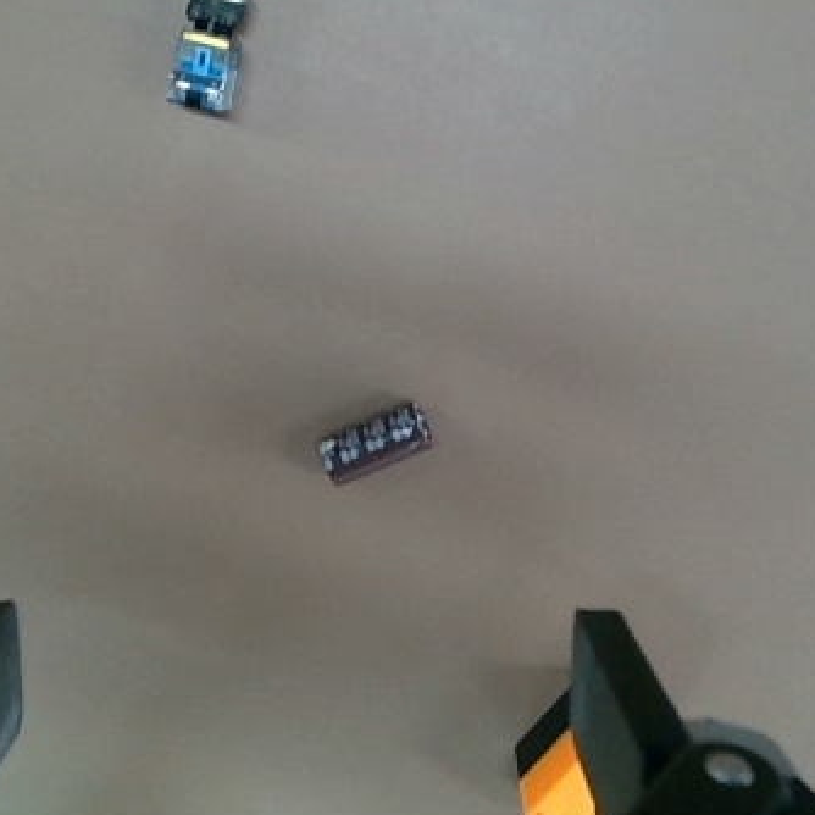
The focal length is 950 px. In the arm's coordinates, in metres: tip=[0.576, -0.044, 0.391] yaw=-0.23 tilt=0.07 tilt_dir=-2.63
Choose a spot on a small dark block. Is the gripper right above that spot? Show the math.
Small dark block: at (396, 433)
Spot straight below the gripper: (376, 281)
Gap right in the picture: about 0.011 m
Gap up in the picture: about -0.087 m
Picture right, in the arm's axes = (cos(yaw), sin(yaw)) = (cos(-0.23), sin(-0.23)) = (0.974, -0.228)
Picture up, in the arm's axes = (-sin(yaw), cos(yaw)) = (0.228, 0.974)
Move = gap right * picture right + gap up * picture up = 0.011 * (0.974, -0.228) + (-0.087) * (0.228, 0.974) = (-0.009, -0.087) m
Goal = tip + move = (0.576, -0.044) + (-0.009, -0.087) = (0.567, -0.131) m
Length of the move = sqrt((-0.009)^2 + (-0.087)^2) = 0.087 m
Lined up (within 0.02 m)? 0.087 >= 0.02, so no
